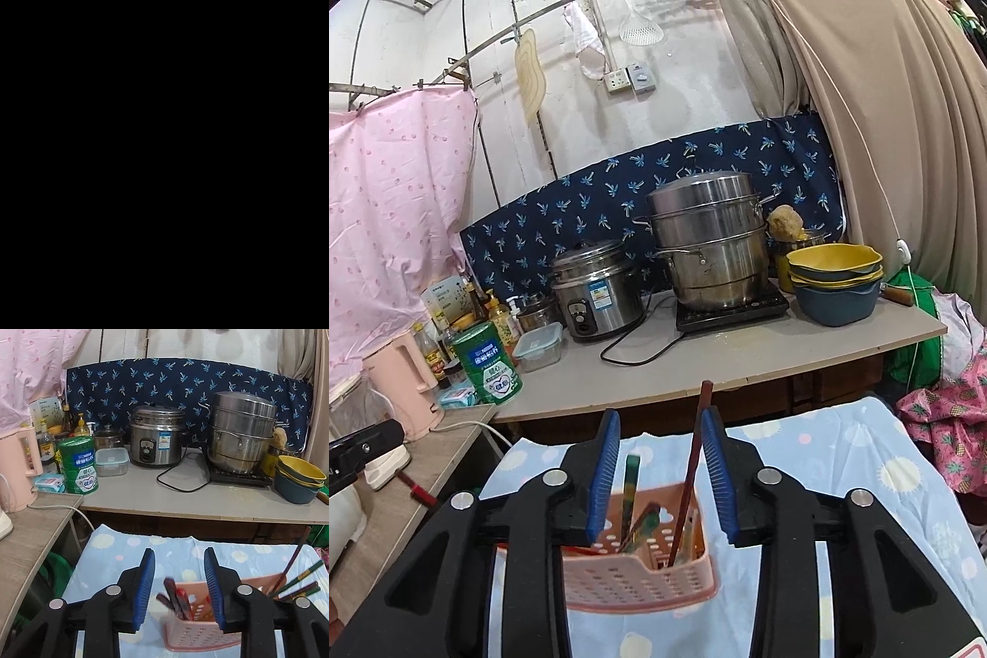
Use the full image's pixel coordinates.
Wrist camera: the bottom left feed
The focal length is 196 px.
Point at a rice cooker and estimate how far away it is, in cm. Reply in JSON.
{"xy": [158, 440], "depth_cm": 77.0}
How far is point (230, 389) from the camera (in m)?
0.890
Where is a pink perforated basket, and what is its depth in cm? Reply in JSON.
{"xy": [201, 641], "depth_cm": 24.3}
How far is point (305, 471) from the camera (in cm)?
75.7
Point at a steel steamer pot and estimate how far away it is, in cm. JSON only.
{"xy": [240, 432], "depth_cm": 67.4}
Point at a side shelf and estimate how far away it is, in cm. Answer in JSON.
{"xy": [16, 559], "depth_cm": 32.3}
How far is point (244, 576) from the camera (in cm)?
42.9
